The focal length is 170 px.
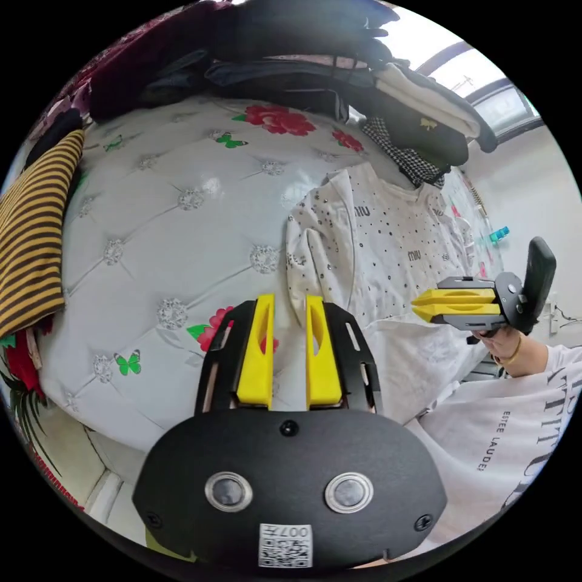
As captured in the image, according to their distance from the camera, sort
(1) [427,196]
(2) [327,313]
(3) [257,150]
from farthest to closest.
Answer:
1. (1) [427,196]
2. (3) [257,150]
3. (2) [327,313]

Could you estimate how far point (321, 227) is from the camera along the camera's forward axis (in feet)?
0.667

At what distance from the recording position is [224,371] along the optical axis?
6.8 centimetres

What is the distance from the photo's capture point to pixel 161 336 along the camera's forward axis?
5.63 inches

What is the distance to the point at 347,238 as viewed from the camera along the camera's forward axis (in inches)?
7.62

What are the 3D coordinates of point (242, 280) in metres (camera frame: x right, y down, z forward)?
(-0.053, -0.016, 0.177)

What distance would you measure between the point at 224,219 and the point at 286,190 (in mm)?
95

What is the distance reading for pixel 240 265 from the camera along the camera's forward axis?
0.178 meters

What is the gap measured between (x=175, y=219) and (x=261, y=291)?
13.4 centimetres

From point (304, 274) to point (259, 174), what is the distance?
0.512 feet

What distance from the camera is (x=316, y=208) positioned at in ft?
0.662

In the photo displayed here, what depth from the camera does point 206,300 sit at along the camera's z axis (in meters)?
0.163

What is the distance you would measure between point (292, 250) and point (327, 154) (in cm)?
22.1

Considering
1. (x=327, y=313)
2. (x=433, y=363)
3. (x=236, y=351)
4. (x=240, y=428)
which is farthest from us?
(x=433, y=363)

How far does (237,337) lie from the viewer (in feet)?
0.276

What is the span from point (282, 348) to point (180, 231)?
175mm

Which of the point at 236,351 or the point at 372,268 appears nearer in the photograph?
the point at 236,351

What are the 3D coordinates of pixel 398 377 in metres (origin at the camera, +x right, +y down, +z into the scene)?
(0.167, 0.130, 0.220)

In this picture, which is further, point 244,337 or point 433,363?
point 433,363

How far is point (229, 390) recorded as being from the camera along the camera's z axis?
2.39 inches

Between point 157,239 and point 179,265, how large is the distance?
0.146ft

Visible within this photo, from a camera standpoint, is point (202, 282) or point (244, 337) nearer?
point (244, 337)

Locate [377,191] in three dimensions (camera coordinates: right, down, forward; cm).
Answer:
(16.4, -19.9, 26.5)
